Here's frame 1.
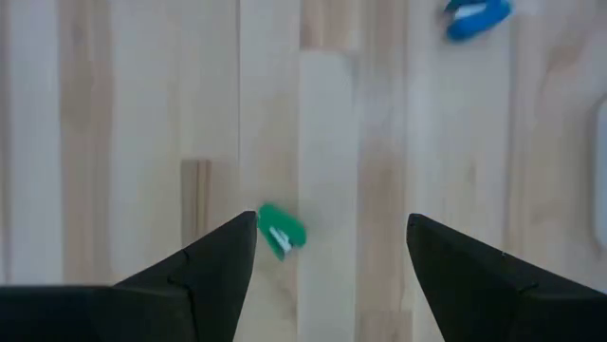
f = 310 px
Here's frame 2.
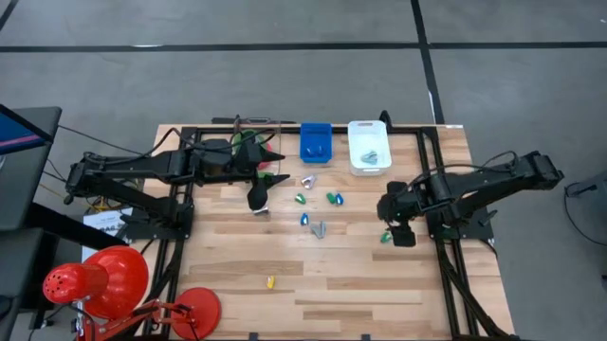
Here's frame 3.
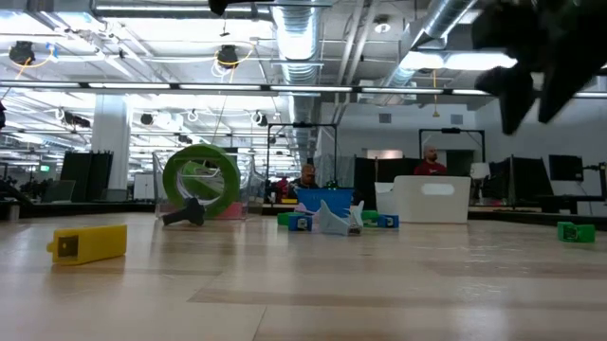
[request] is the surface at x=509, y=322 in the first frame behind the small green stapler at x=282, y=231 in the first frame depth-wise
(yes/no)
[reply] no
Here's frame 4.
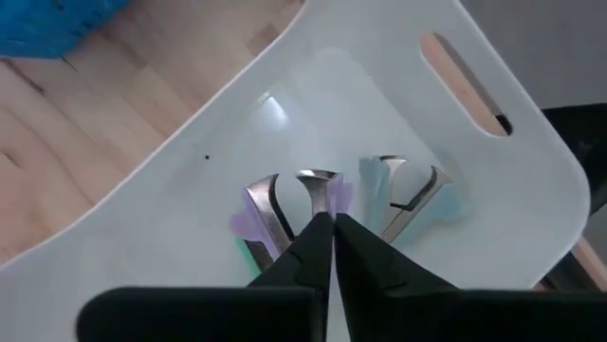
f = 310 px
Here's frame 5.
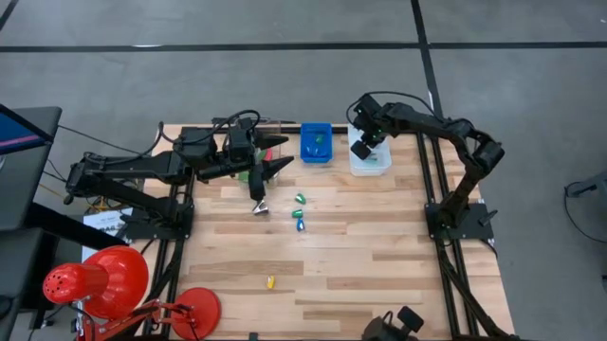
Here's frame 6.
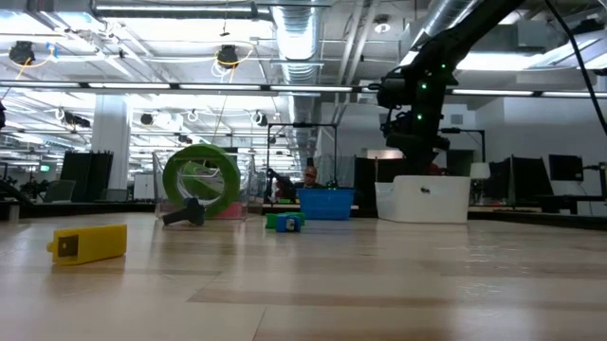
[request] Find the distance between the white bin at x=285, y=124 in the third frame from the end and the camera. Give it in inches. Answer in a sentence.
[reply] Measured from the camera, the white bin at x=285, y=124 in the third frame from the end is 7.0 inches away.
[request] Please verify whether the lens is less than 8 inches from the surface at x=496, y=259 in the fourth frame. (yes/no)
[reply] yes
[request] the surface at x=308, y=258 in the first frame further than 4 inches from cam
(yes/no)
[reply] yes
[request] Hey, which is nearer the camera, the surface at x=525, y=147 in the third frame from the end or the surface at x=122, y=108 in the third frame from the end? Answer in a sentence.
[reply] Of the surface at x=122, y=108 in the third frame from the end and the surface at x=525, y=147 in the third frame from the end, the one nearer the lens is the surface at x=525, y=147 in the third frame from the end.
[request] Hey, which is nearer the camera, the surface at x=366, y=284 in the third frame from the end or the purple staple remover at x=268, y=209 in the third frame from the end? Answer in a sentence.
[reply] Of the two, the surface at x=366, y=284 in the third frame from the end and the purple staple remover at x=268, y=209 in the third frame from the end, the one nearest the camera is the surface at x=366, y=284 in the third frame from the end.
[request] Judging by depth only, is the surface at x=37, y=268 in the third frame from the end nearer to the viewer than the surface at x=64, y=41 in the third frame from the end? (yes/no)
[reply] no
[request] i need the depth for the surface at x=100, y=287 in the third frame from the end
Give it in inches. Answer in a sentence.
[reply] Along the camera's viewing axis, the surface at x=100, y=287 in the third frame from the end is 6.8 inches out.
